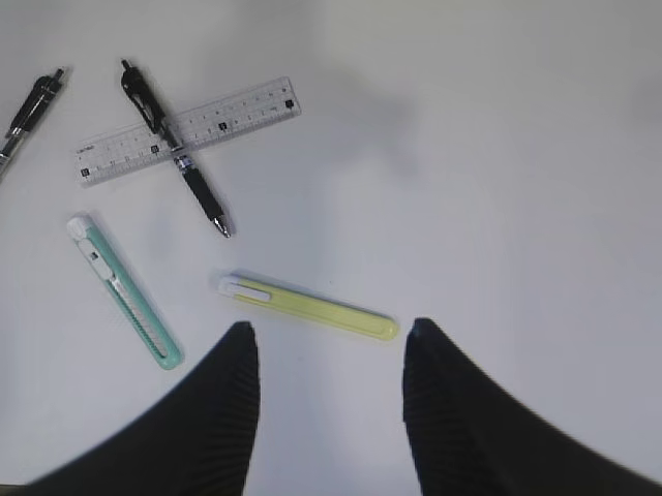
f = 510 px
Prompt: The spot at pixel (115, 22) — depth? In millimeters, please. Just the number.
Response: 372

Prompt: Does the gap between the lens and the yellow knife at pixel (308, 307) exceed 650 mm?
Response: No.

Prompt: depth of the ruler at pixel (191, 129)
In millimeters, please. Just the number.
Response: 363

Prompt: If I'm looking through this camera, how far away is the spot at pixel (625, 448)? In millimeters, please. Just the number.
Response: 348

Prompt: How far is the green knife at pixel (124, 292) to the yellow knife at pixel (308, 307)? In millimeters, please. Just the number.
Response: 132

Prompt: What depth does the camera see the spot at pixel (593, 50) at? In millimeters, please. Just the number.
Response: 349

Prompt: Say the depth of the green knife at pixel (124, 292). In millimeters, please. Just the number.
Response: 364

